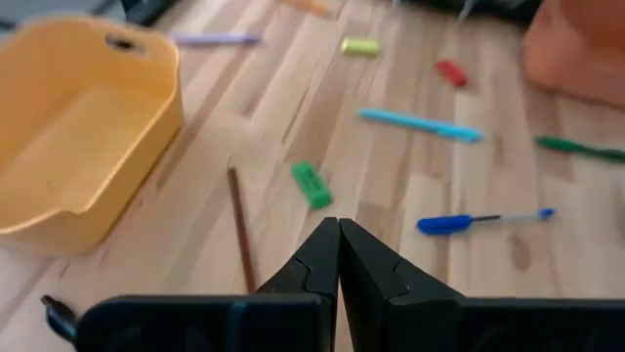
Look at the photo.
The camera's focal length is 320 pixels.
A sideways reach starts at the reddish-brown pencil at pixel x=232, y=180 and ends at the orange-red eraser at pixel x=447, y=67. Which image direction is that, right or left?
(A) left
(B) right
B
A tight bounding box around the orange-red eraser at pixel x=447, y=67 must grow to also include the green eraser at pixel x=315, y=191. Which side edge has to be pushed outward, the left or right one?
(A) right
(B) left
B
